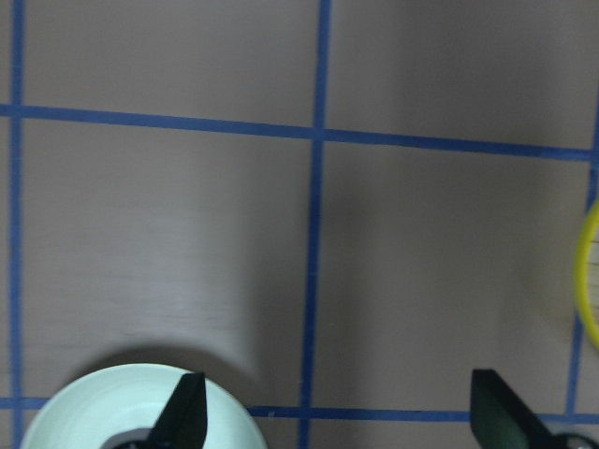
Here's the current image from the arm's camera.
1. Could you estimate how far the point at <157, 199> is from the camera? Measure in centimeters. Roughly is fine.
I'd estimate 37 centimeters.
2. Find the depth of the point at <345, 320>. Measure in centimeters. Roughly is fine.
Roughly 38 centimeters.
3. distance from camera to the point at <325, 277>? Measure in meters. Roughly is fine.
The point at <325, 277> sits about 0.38 meters away.
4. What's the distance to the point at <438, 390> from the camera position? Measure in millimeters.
Maybe 388 millimeters.
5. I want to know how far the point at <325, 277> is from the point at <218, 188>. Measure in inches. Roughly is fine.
Roughly 5 inches.
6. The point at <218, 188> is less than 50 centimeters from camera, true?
Yep
